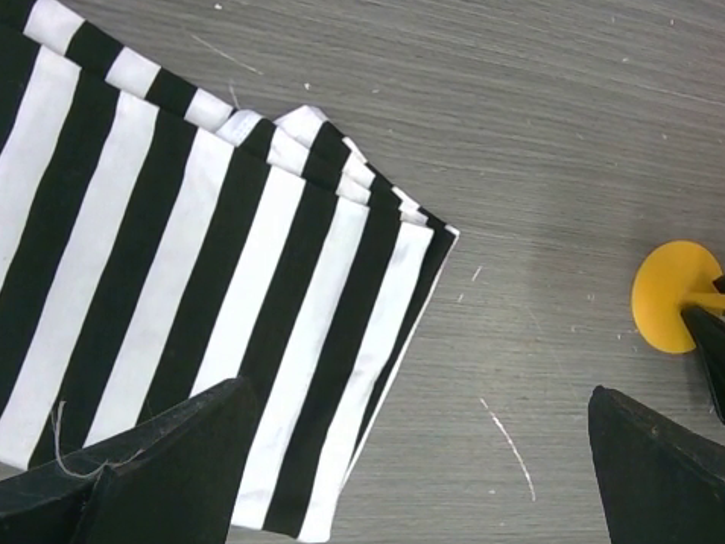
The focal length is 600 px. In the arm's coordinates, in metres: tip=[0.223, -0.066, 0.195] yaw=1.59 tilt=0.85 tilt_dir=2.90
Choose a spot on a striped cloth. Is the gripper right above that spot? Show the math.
Striped cloth: at (152, 240)
Spot straight below the gripper: (328, 333)
Error right in the image ~ -0.086 m
Error up in the image ~ 0.047 m
Image right, in the arm's axes = (cos(yaw), sin(yaw)) = (cos(1.59), sin(1.59)) = (-0.019, 1.000)
Image up, in the arm's axes = (-sin(yaw), cos(yaw)) = (-1.000, -0.019)
Move = error right * image right + error up * image up = -0.086 * (-0.019, 1.000) + 0.047 * (-1.000, -0.019) = (-0.045, -0.087) m
Goal = tip + move = (0.223, -0.066) + (-0.045, -0.087) = (0.178, -0.153) m
Distance to move = sqrt((-0.045)**2 + (-0.087)**2) = 0.098 m
Lined up (within 0.02 m)? 0.098 >= 0.02, so no
